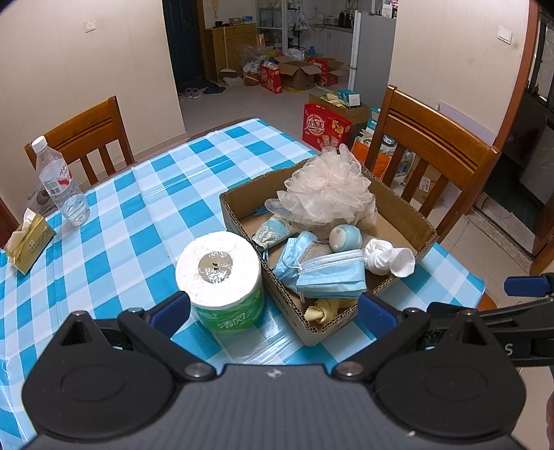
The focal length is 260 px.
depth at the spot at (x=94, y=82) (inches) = 50.2
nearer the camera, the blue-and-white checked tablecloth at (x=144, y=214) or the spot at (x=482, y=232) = blue-and-white checked tablecloth at (x=144, y=214)
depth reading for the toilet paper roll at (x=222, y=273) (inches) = 10.7
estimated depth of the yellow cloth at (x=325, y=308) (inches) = 12.1
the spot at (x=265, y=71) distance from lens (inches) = 107.4
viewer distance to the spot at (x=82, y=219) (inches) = 17.9
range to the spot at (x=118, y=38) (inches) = 46.3
